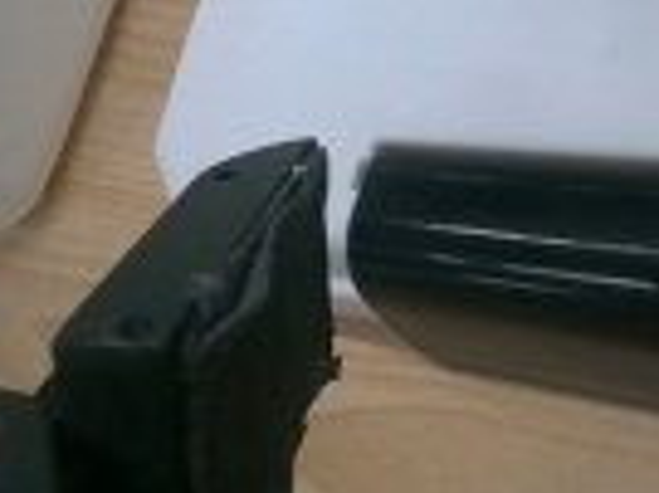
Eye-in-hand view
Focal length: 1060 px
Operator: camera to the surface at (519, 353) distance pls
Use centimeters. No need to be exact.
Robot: ~15 centimeters
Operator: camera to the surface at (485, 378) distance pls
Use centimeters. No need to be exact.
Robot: ~17 centimeters
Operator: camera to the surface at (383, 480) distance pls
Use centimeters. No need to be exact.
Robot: ~18 centimeters
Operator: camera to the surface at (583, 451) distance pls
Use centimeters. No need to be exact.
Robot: ~16 centimeters
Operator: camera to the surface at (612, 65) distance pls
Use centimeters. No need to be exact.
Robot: ~14 centimeters
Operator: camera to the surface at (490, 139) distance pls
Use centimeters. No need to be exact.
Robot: ~15 centimeters
